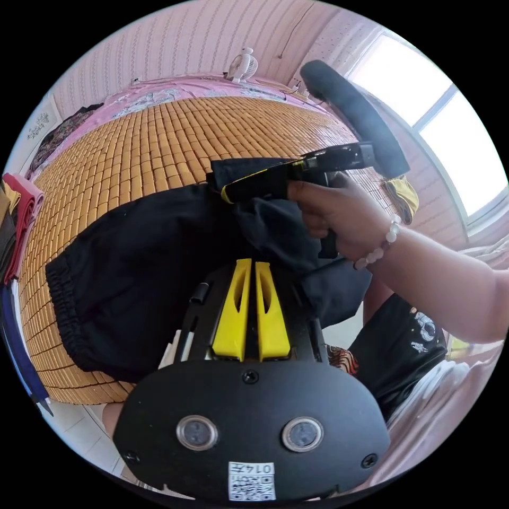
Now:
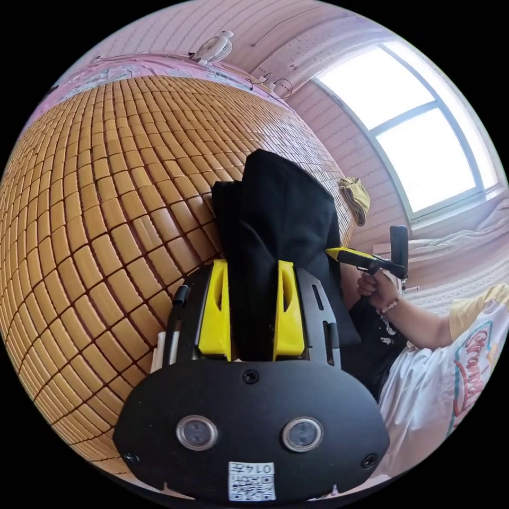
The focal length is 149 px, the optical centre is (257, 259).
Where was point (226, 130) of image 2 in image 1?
[253, 135]
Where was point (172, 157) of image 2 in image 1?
[206, 155]
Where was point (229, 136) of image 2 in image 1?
[256, 139]
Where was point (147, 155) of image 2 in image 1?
[188, 155]
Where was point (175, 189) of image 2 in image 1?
[205, 174]
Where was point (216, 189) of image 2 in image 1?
moved
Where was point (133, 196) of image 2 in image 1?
[177, 179]
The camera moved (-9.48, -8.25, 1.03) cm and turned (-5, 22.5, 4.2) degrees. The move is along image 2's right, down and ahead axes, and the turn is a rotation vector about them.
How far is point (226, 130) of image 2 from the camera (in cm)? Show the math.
Match in image 1: (253, 135)
Lens distortion: too large to triangulate
Estimated depth ~ 28.1 cm
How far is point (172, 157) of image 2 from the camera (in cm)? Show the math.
Match in image 1: (206, 155)
Lens distortion: too large to triangulate
Estimated depth ~ 18.4 cm
